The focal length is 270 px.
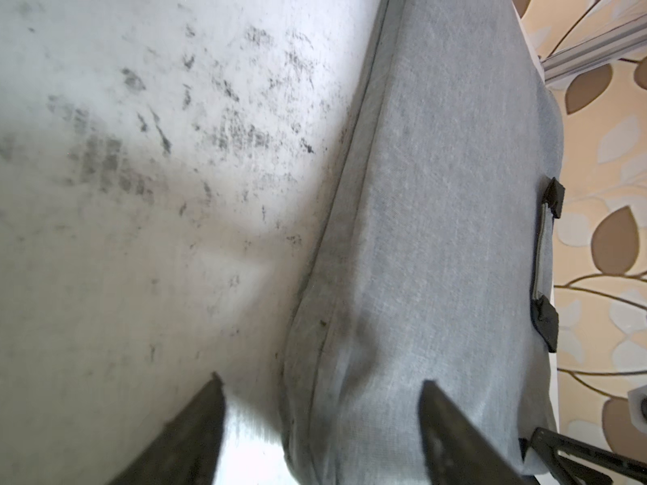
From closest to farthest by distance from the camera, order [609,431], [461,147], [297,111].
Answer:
[297,111]
[461,147]
[609,431]

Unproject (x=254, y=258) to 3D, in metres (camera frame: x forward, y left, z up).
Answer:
(0.112, 0.028, -0.006)

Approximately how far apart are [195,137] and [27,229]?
5.3cm

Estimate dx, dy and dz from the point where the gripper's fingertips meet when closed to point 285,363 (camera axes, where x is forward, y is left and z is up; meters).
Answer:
(0.020, 0.016, 0.002)

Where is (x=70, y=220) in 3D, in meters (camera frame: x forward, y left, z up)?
(0.076, 0.071, 0.006)

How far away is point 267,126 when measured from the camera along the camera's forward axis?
118 millimetres

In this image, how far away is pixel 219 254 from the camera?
0.337 feet

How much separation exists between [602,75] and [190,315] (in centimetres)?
76.0

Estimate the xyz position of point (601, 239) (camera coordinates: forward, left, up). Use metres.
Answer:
(0.477, -0.489, 0.005)

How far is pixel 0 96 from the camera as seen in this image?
0.224 feet

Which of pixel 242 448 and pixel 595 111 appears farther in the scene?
pixel 595 111

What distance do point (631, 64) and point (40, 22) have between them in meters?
0.770

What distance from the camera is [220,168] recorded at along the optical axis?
0.104m

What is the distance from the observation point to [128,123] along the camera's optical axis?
86mm

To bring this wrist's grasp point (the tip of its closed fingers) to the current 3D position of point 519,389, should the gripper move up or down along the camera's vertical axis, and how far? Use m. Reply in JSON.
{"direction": "down", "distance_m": 0.061}

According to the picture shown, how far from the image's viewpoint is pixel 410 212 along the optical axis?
0.133 m

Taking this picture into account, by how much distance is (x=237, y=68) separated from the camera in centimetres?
11.1

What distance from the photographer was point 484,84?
0.192 m

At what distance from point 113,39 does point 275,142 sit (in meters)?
0.060

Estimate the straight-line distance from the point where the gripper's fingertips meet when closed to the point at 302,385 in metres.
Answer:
0.014

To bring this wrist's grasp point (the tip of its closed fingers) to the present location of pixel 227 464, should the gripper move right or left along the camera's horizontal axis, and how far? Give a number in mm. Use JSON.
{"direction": "left", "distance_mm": 36}

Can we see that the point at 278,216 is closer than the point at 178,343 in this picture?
No

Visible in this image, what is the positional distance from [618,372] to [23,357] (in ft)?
2.289

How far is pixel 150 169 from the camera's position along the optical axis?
0.089 metres

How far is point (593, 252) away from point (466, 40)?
1.688 feet

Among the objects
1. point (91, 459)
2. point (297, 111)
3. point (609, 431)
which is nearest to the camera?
point (91, 459)

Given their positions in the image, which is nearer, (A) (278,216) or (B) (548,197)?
(A) (278,216)
